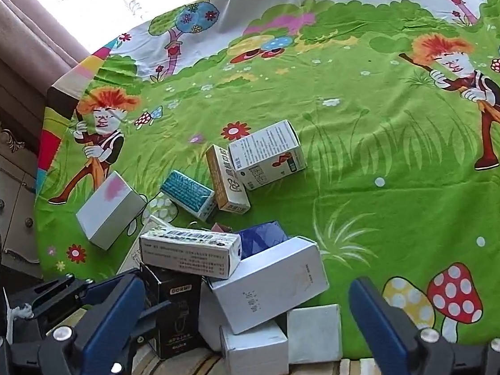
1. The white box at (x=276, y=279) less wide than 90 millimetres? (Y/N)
Y
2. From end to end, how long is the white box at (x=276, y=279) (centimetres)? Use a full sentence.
At its longest, the white box at (x=276, y=279) measures roughly 8.1 centimetres.
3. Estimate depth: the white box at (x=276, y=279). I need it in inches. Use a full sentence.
Along the camera's viewing axis, the white box at (x=276, y=279) is 7.5 inches out.
